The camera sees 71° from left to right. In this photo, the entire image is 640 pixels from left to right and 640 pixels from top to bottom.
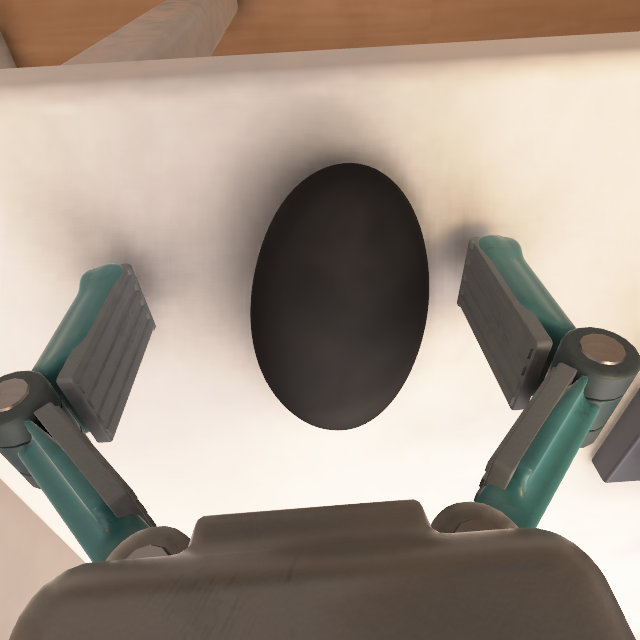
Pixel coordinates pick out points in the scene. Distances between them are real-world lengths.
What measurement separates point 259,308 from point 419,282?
4.8 cm

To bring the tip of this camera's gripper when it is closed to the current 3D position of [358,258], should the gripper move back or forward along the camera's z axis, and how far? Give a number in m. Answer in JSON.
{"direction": "back", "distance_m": 0.019}

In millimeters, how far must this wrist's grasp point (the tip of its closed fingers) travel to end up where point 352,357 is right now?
28

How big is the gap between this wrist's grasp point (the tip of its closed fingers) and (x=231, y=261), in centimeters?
2.5

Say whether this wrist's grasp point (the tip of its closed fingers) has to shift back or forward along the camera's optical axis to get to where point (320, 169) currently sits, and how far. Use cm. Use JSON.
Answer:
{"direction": "back", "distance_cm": 2.4}

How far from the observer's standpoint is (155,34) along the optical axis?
0.303m

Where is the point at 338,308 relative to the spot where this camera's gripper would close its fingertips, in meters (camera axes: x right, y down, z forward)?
(0.010, 0.008, -0.012)

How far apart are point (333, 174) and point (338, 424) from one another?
0.094 meters

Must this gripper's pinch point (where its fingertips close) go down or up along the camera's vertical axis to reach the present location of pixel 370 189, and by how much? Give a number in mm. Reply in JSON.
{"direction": "up", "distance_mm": 21}

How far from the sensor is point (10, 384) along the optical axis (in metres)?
0.092

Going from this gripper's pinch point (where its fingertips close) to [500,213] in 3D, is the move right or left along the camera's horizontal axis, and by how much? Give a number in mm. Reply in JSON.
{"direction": "right", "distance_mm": 59}

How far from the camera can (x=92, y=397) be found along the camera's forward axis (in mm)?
101

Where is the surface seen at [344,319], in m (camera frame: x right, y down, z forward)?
(0.007, 0.000, 0.127)

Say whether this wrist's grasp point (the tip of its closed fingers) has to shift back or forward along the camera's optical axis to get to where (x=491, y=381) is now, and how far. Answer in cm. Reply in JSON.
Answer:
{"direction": "forward", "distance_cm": 5.2}

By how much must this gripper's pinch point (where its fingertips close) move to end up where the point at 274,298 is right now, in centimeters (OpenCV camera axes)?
(-0.8, 0.6, -1.3)

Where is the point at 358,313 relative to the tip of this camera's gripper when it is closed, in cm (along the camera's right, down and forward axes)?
(1.6, 1.0, -0.9)

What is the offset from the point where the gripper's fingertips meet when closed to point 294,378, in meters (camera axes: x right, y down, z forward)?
(-0.003, 0.030, 0.005)

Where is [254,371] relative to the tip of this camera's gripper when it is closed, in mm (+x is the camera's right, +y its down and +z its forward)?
(-21, 32, 39)

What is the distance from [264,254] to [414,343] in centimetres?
6.1

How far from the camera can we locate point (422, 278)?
0.135 metres
